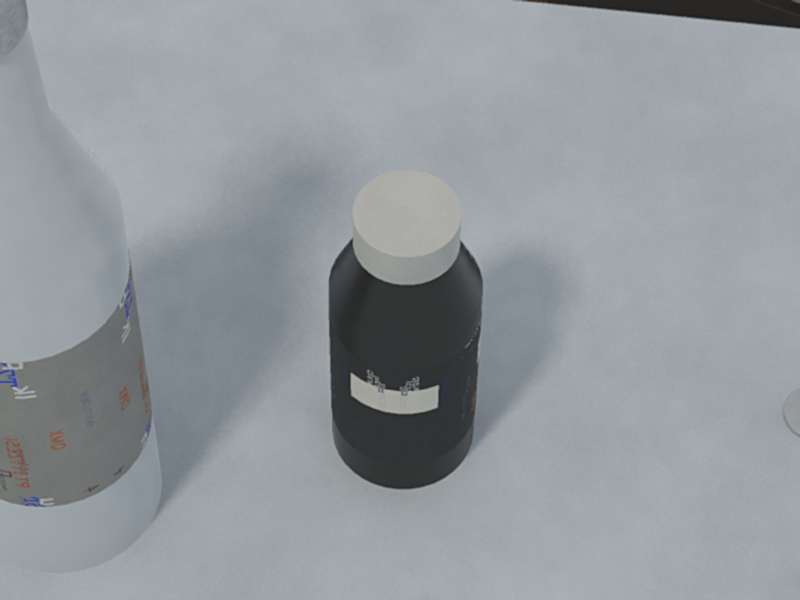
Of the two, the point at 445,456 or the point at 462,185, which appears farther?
the point at 462,185

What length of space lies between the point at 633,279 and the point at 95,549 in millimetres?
200

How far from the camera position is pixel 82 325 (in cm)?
60.0

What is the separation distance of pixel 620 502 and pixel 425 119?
16.3 centimetres

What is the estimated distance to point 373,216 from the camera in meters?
0.633

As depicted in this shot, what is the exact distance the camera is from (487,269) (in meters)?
0.762

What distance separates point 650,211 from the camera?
2.546 feet

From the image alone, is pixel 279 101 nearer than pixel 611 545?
No

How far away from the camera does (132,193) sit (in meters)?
0.778

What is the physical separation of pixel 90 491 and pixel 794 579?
0.213 metres

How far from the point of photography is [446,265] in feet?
2.089

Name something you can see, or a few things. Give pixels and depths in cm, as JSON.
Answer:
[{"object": "bottle", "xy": [404, 334], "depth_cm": 64.7}]

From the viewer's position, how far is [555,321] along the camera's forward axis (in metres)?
0.750

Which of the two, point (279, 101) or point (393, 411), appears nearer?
point (393, 411)

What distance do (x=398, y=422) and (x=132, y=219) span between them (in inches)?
5.60

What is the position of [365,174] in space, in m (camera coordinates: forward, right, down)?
(0.784, -0.012, -0.043)

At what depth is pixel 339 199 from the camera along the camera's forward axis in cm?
77.8

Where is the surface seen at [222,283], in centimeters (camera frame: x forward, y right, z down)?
(75.7, -5.8, -0.5)
